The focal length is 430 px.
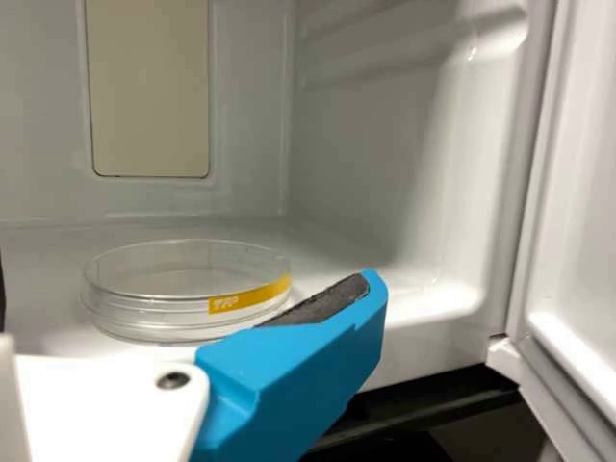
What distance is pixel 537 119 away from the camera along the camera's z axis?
170mm

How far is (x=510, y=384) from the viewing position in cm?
19.3

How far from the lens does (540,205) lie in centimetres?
17.0

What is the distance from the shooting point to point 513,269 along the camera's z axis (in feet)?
0.61

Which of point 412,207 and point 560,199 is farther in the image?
point 412,207

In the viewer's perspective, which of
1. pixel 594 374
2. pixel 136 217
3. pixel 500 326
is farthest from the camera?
pixel 136 217

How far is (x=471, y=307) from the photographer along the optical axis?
186 mm

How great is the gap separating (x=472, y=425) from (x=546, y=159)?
0.12 metres

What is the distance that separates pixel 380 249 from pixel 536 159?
0.10 metres

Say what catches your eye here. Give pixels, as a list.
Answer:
- lidded petri dish (183, 294)

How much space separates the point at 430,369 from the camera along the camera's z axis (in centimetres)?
18.6

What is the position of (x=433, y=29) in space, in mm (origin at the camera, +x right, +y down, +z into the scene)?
(59, -94, 203)

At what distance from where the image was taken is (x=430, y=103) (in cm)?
20.8

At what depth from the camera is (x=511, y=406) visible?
0.20 metres

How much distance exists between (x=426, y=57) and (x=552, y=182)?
0.09m

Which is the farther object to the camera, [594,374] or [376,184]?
[376,184]

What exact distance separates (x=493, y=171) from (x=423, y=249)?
0.174 feet

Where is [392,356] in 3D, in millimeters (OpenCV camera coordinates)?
(34, 51, 177)
